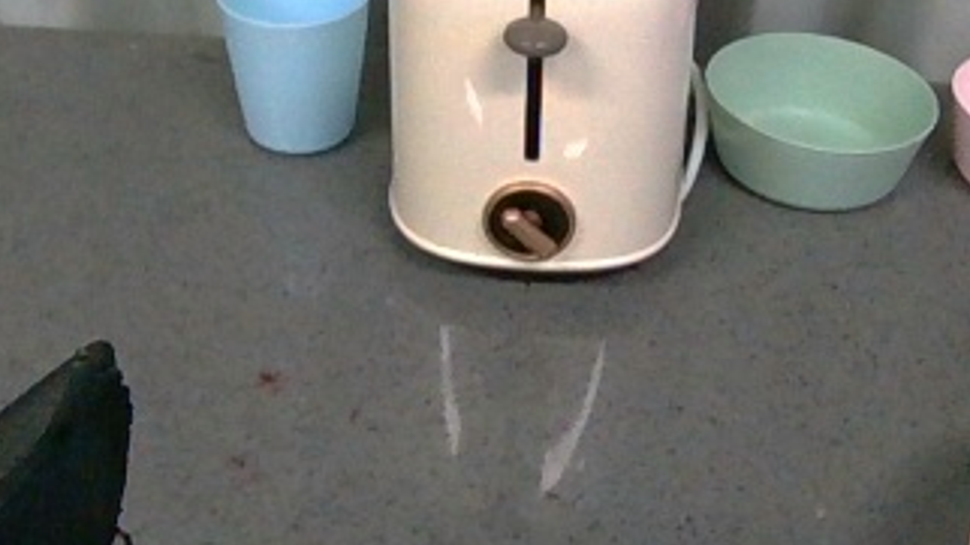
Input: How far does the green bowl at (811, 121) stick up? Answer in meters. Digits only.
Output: 0.043
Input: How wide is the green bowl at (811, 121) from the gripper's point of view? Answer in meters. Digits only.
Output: 0.112
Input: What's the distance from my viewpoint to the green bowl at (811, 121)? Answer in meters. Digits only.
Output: 0.675
